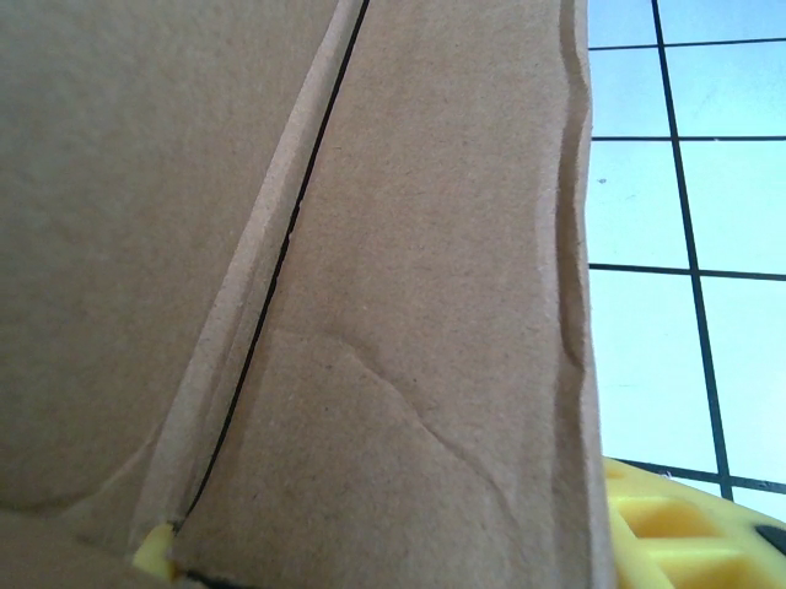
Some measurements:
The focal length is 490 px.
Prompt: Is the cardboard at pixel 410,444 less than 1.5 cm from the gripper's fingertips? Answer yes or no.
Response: No

